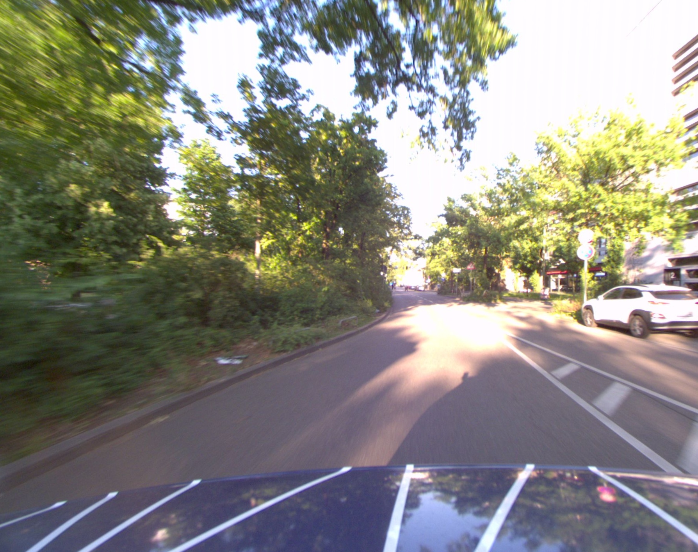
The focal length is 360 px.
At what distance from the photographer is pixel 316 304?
1225cm

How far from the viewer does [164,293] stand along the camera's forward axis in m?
7.98

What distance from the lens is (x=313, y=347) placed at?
8.90m

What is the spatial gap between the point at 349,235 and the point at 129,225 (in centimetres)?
1220

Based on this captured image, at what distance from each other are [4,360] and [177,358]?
2736mm

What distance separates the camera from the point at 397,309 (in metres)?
22.9

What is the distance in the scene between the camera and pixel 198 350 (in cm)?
715

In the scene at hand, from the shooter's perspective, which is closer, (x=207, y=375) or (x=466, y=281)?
(x=207, y=375)

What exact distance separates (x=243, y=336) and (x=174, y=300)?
5.29 ft

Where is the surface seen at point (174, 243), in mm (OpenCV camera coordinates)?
(-8649, -1640, 20270)

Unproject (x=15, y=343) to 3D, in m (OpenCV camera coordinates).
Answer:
(-3.23, 0.69, 4.15)

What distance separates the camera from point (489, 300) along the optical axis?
28.4 metres

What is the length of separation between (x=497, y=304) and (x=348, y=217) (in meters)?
15.1

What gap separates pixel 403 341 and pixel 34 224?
14.6 meters

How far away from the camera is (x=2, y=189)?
5.09 meters

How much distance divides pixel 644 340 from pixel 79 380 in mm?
12165

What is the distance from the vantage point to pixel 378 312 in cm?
1854

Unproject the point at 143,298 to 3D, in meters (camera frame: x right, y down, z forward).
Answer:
(-3.66, 0.44, 7.32)

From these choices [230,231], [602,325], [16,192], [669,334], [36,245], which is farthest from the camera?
[230,231]

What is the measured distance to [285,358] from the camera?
7.89 metres

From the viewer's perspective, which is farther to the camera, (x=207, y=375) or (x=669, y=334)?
(x=669, y=334)

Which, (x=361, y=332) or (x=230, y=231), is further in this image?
(x=230, y=231)

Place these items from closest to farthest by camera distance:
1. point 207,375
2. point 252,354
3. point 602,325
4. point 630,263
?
point 207,375 → point 252,354 → point 602,325 → point 630,263
